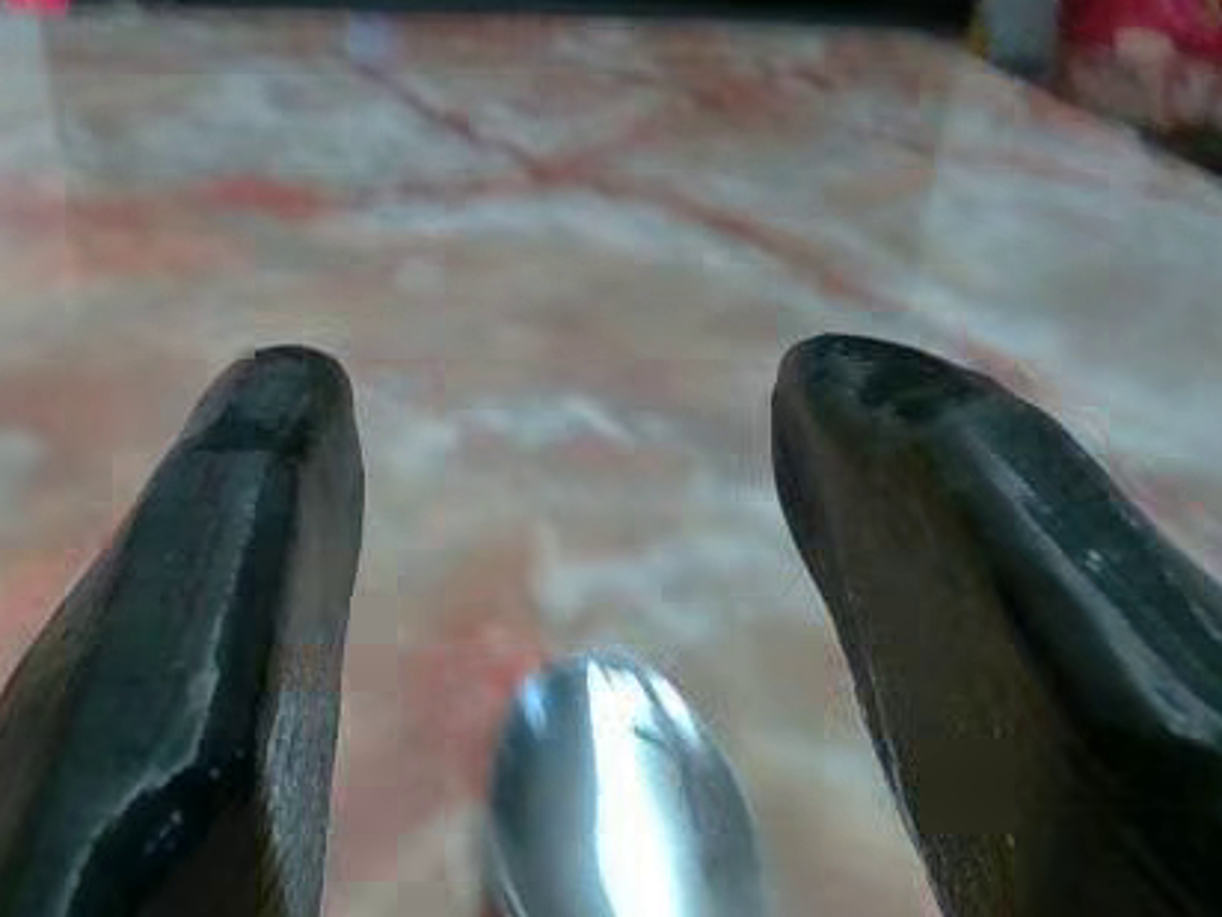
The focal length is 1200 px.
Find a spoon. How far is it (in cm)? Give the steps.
Position in the image: (627, 868)
Opposite edges: (490, 836), (754, 836)
Span in the image = 754 - 490 = 264 px
Actual span ≈ 4.3 cm
Distance from the camera = focal length × actual span / span in the image = 1200 × 4.3 / 264 = 19.5 cm
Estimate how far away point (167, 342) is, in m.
0.358
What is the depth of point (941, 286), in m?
0.422
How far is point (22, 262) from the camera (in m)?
0.408
